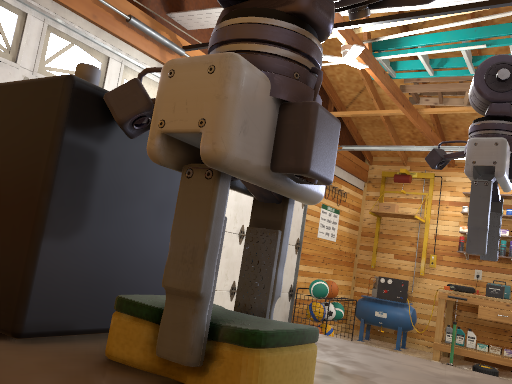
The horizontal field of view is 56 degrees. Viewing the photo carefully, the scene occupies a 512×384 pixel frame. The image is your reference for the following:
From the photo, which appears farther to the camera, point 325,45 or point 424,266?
point 424,266

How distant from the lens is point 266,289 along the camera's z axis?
26.8 cm

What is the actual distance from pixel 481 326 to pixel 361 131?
308.2 cm

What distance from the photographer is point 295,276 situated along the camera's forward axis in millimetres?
5762

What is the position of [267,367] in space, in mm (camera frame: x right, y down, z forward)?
(5, 75, 206)

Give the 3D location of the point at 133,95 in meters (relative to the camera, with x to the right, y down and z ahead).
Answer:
(-0.071, -0.056, 0.279)

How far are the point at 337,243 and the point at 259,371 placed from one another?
6771mm

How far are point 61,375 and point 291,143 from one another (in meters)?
0.15

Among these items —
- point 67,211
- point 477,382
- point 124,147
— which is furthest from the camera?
point 477,382

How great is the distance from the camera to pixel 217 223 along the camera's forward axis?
22.3 centimetres

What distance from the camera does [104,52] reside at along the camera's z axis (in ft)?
10.77

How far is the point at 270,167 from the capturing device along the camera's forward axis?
23.5 centimetres

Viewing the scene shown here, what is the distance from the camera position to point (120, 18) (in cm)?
339.5

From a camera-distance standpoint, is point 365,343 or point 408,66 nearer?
point 408,66

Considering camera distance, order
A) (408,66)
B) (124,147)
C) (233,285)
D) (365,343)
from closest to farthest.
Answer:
(124,147), (408,66), (233,285), (365,343)

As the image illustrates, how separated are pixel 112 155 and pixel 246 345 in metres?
0.15

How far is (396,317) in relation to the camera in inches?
252.52

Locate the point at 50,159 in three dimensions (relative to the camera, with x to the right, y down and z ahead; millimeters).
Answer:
(-114, -18, 266)

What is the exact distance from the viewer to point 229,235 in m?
4.60

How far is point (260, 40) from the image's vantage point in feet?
0.78

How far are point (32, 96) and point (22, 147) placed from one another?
0.103ft

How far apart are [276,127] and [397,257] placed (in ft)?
23.66

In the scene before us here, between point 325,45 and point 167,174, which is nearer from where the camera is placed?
point 167,174
